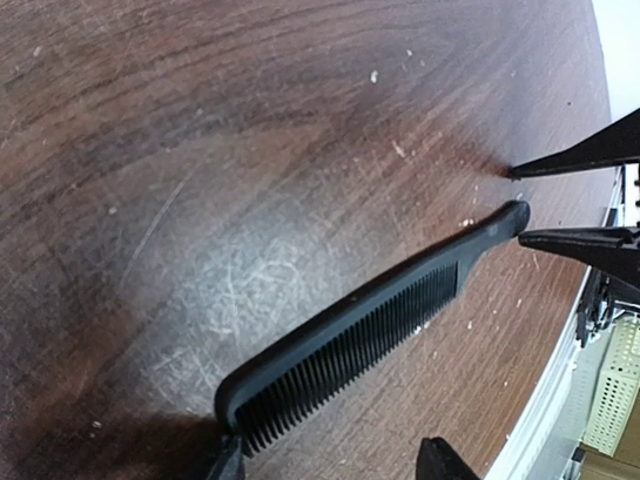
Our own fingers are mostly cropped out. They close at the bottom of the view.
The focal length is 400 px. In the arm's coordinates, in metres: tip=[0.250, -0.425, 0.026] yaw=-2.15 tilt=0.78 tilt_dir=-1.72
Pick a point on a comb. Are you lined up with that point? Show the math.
Comb: pixel (283, 383)
Spot straight below the gripper: (288, 429)
Error right in the image ≈ -0.002 m
Error up in the image ≈ 0.017 m
Image right, in the arm's axes = (cos(yaw), sin(yaw)) = (cos(-2.15), sin(-2.15)) = (-0.547, -0.837)
Image up, in the arm's axes = (-sin(yaw), cos(yaw)) = (0.837, -0.547)
Move = error right × image right + error up × image up = -0.002 × (-0.547, -0.837) + 0.017 × (0.837, -0.547) = (0.015, -0.008) m
Goal = tip + move = (0.250, -0.425) + (0.015, -0.008) = (0.265, -0.433) m
Distance to move = √(0.015² + (-0.008)²) = 0.017 m
Lined up (within 0.02 m)? 0.017 < 0.02, so yes
